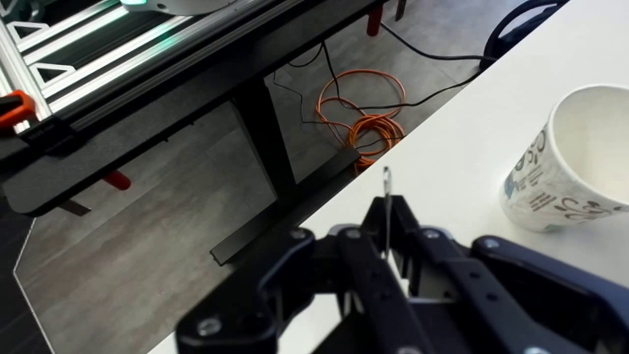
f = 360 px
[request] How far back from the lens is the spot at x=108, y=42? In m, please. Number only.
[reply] 0.413
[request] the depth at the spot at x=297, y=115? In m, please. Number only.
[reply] 1.424
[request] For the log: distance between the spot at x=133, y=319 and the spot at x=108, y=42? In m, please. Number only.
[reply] 1.041
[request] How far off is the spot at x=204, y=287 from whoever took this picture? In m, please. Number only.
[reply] 1.197
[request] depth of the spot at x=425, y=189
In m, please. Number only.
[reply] 0.340
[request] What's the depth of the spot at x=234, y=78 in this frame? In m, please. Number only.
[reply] 0.414
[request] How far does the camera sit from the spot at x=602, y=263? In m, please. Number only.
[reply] 0.306
